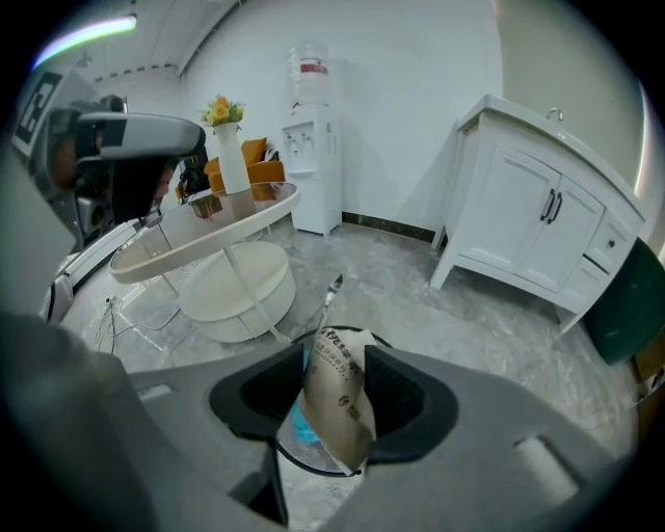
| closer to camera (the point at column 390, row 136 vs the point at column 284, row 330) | The point at column 284, row 330. |
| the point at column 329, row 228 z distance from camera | 1170 millimetres. |
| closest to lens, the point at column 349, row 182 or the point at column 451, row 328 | The point at column 451, row 328. |
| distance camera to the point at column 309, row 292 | 708 millimetres. |
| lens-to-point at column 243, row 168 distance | 448 millimetres. |
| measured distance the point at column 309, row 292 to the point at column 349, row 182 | 897 millimetres. |
